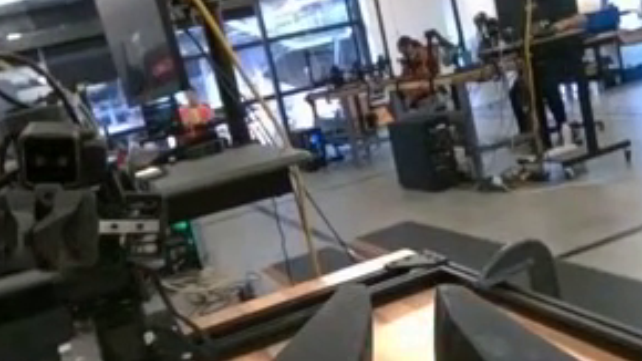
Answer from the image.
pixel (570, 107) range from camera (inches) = 207.3
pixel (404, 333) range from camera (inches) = 29.0
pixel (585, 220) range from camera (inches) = 146.3
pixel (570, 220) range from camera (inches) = 148.6
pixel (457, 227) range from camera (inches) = 163.8
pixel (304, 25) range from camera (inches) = 225.5
